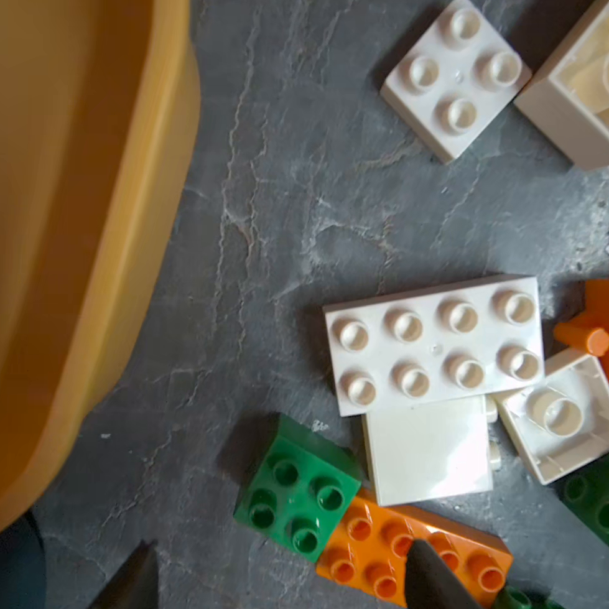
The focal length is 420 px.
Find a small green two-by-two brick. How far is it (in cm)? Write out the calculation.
Location: (297, 489)
Edges: (257, 466), (343, 514)
Size in pixels = √((343 − 257)² + (514 − 466)²) = 98 px
Physical size ≈ 3.1 cm
Depth = focal length × physical size / size in pixels = 420 × 3.1 / 98 = 13.3 cm
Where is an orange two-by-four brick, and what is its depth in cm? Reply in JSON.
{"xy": [368, 560], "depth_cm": 15.0}
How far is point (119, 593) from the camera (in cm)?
7.8
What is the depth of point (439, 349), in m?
0.13
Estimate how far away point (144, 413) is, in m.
0.16
